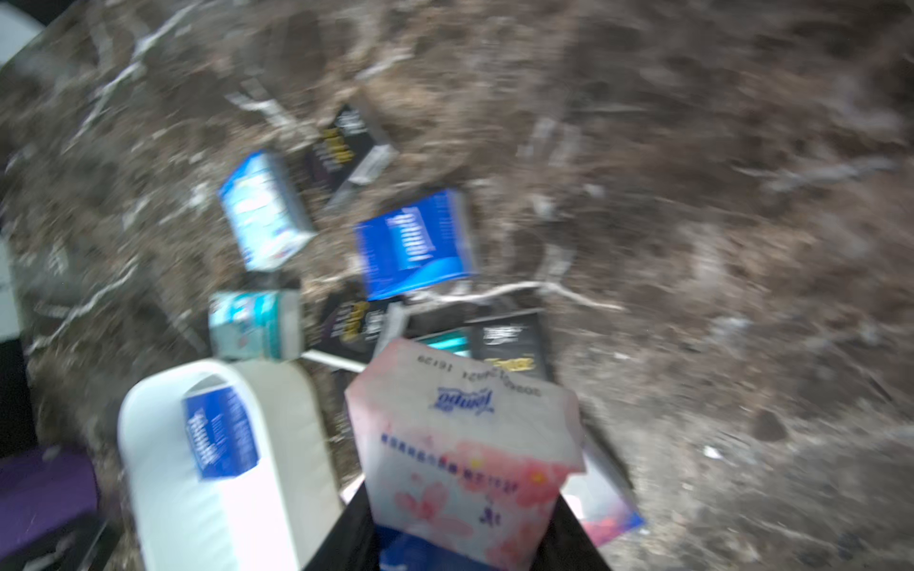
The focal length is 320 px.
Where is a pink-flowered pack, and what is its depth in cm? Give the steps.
Pixel: (464, 445)
Edge pixels: (358, 453), (582, 453)
Size in the image = 582 - 358 = 224 px
Real size ≈ 4.5 cm
Depth = focal length * real size / size in the image = 320 * 4.5 / 224 = 6.4 cm
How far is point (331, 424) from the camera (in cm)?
27.5
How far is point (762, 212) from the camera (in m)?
0.17
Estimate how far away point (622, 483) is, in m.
0.19
